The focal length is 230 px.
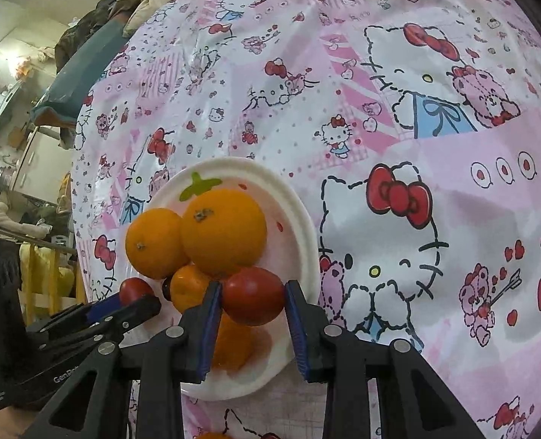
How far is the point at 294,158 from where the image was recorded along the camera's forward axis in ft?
0.574

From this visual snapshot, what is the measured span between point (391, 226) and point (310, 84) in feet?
0.467

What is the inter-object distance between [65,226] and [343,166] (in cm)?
234.9

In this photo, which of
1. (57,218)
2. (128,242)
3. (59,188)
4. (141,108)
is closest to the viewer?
(128,242)

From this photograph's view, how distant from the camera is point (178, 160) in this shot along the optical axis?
0.763 ft

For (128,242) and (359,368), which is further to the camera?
(128,242)

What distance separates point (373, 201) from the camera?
132 millimetres

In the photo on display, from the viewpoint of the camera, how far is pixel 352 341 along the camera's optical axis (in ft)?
0.220

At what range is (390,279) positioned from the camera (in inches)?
4.57

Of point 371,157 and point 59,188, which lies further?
point 59,188

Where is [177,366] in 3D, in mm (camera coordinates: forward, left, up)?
(57, 28, -45)

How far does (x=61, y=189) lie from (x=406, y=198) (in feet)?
7.719

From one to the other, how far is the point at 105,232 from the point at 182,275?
186mm

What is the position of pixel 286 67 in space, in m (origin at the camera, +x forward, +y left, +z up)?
(0.198, -0.019, 0.152)

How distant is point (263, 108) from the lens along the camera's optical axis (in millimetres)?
201

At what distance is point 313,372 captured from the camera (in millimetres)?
59

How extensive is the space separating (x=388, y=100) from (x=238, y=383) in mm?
226

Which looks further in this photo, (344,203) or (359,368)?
(344,203)

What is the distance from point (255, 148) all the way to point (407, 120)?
0.127 meters

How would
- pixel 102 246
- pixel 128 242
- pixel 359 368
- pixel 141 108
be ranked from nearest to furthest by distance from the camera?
1. pixel 359 368
2. pixel 128 242
3. pixel 102 246
4. pixel 141 108

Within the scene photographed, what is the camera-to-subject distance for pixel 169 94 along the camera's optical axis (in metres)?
0.300

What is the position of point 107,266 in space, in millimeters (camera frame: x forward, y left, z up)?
(243, 208, -59)

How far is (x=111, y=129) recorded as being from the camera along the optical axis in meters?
0.330
